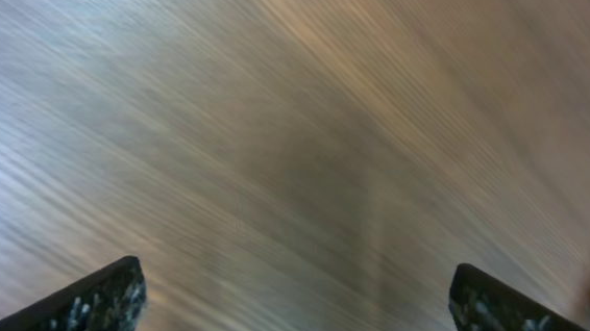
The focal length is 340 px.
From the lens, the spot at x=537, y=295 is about 24.5 centimetres away.
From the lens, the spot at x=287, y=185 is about 18.1 centimetres away.
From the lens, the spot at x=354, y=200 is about 19.2 centimetres away.
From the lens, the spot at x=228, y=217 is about 17.7 centimetres away.
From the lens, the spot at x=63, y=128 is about 15.1 centimetres away.
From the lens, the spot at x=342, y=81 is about 17.6 centimetres away.
